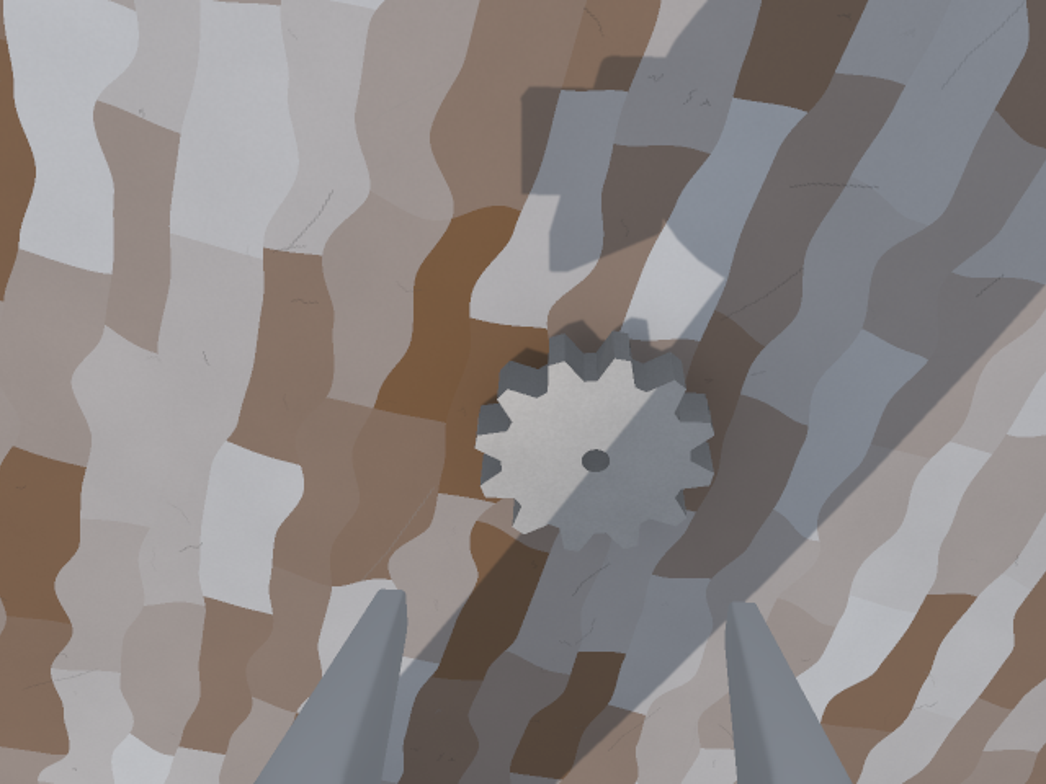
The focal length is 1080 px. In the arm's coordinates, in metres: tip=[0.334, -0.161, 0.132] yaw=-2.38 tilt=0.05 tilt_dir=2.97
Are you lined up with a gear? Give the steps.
Gear: at (595, 441)
Where the gripper would land: (566, 382)
Gap right in the image ≈ 0.007 m
Gap up in the image ≈ -0.016 m
Image right, in the arm's axes = (cos(yaw), sin(yaw)) = (cos(-2.38), sin(-2.38)) = (-0.724, -0.690)
Image up, in the arm's axes = (-sin(yaw), cos(yaw)) = (0.690, -0.724)
Move = gap right × image right + gap up × image up = 0.007 × (-0.724, -0.690) + (-0.016) × (0.690, -0.724) = (-0.016, 0.007) m
Target = tip + move = (0.334, -0.161) + (-0.016, 0.007) = (0.318, -0.154) m
Length of the move = √((-0.016)² + 0.007²) = 0.017 m
Lined up (within 0.02 m)? 0.017 < 0.02, so yes
